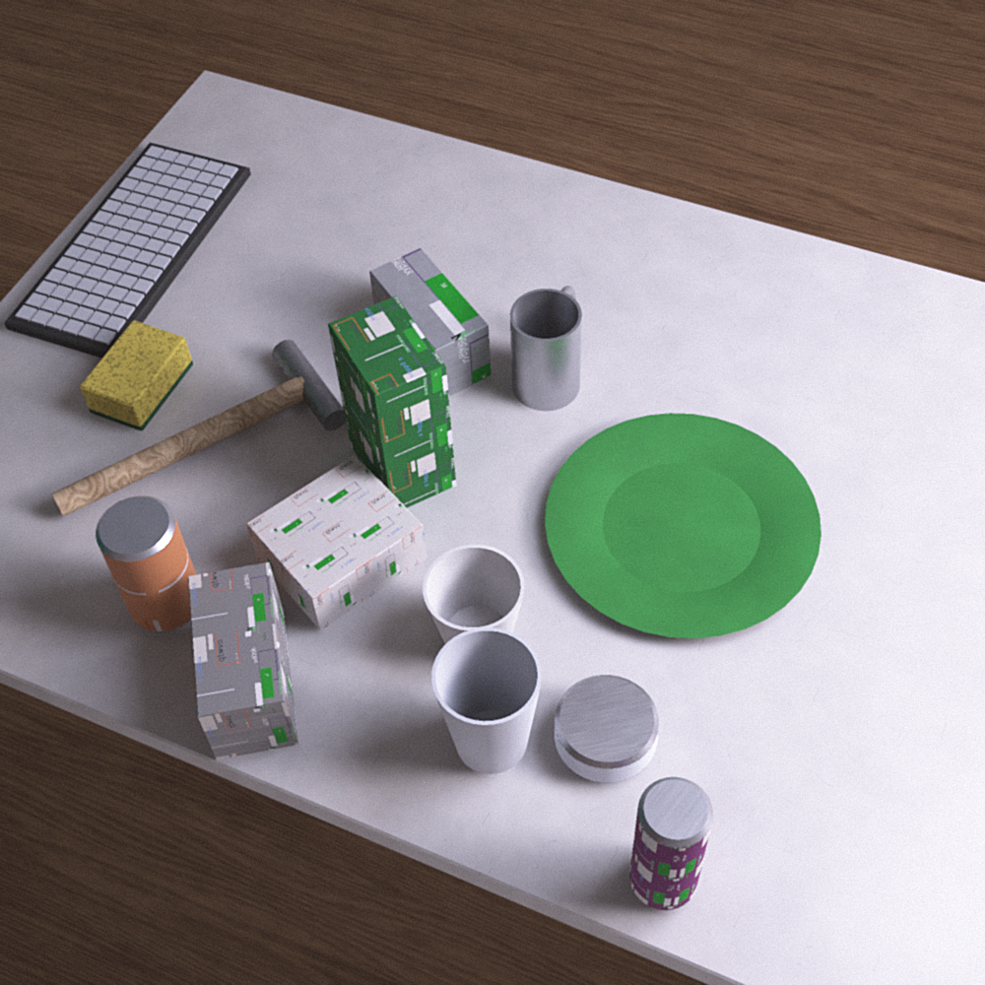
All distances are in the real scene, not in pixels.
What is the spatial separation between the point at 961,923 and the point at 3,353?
105.2cm

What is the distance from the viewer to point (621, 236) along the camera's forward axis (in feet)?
4.975

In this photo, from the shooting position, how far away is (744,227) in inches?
59.82

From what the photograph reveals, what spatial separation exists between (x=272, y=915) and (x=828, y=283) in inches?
45.18

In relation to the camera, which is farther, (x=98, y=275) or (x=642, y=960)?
(x=642, y=960)

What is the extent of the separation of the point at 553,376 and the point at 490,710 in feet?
1.107

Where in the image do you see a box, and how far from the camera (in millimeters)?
(395, 400), 1188 millimeters

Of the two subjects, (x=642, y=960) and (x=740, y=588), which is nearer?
(x=740, y=588)

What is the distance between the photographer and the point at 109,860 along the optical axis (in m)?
2.004

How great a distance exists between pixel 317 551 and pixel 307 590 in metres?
0.041

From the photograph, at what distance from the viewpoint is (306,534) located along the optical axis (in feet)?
4.048

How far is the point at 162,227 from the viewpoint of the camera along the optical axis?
1.528 metres

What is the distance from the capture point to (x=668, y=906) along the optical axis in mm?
1069

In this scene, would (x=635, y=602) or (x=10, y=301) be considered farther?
(x=10, y=301)

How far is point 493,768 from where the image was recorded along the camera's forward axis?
1141mm

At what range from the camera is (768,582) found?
123.9 centimetres

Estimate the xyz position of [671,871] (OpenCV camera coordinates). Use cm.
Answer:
(12.9, 27.3, 101.1)

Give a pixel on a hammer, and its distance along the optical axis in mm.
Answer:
(213, 430), 1346 mm

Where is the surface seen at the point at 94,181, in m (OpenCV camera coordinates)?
(-0.813, -0.634, 2.860)
